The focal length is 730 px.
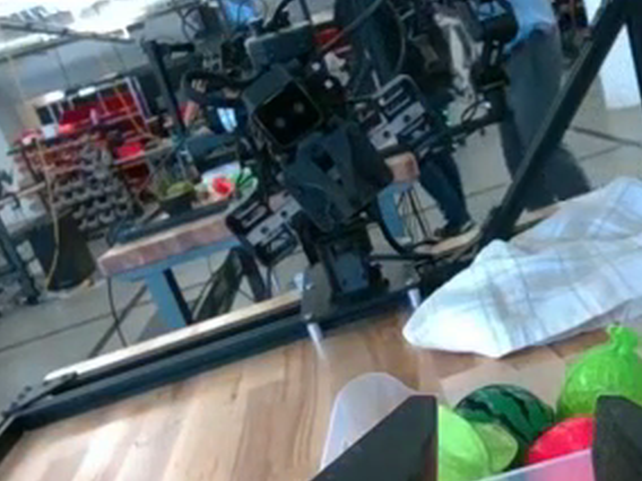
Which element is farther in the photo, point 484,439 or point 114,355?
point 114,355

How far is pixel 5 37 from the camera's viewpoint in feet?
16.278

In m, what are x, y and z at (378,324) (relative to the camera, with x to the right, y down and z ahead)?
(0.057, 0.081, 0.708)

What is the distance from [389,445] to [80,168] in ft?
16.836

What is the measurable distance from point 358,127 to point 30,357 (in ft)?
13.080

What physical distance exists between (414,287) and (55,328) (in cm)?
422.5

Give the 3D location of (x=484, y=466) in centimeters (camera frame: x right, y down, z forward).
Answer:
(6.9, 9.6, 29.7)

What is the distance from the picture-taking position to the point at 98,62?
500.7 cm

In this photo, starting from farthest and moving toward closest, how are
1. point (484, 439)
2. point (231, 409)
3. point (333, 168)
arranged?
point (231, 409) → point (333, 168) → point (484, 439)

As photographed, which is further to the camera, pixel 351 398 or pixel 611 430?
pixel 351 398

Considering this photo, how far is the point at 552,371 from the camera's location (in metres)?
0.497

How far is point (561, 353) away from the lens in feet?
1.688

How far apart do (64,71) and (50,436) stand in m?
4.643

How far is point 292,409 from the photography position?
0.593 metres

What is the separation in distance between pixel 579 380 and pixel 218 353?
471 millimetres

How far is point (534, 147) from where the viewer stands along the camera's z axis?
72.9 centimetres

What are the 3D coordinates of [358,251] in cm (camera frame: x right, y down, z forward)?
(3.9, 1.2, 73.3)

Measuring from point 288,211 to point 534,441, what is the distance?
299 mm

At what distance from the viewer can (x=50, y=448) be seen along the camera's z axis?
704mm

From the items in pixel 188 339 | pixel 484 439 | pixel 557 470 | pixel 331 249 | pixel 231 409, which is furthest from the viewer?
pixel 188 339

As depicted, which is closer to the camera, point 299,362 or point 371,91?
point 371,91

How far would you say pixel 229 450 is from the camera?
563mm

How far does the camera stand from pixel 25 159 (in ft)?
16.329
